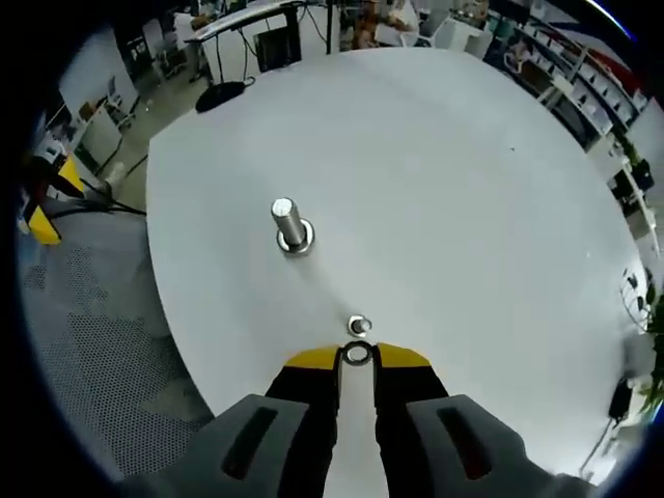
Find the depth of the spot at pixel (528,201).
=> Around 25.3 cm.
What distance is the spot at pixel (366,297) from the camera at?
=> Depth: 20.0 cm.
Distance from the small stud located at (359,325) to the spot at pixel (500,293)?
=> It comes to 16.7 cm.
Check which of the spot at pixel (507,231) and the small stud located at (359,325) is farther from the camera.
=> I think the spot at pixel (507,231).
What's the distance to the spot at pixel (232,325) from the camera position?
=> 18.6 cm, roughly.
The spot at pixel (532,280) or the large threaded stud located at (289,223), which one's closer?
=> It's the large threaded stud located at (289,223).
